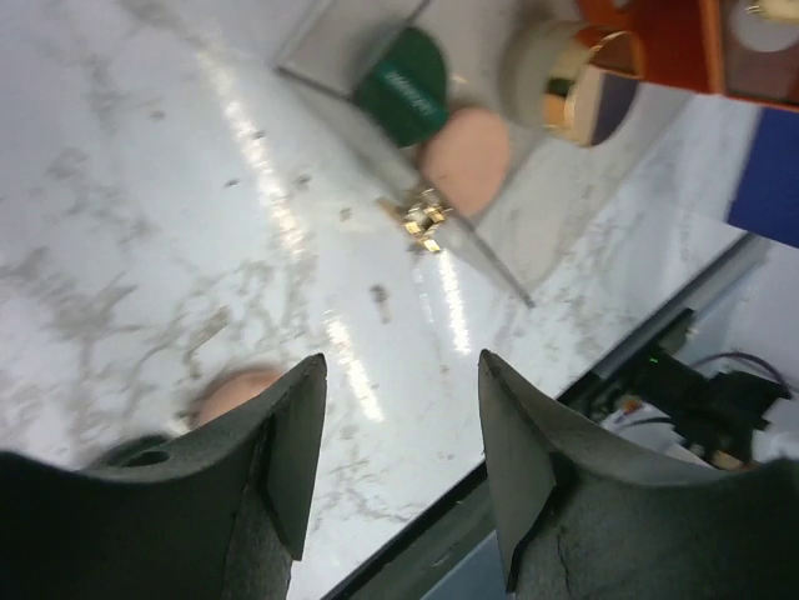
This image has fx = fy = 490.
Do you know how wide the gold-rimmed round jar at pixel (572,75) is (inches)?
Just about 2.8 in.
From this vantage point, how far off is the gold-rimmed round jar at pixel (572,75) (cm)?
Around 22.7 cm.
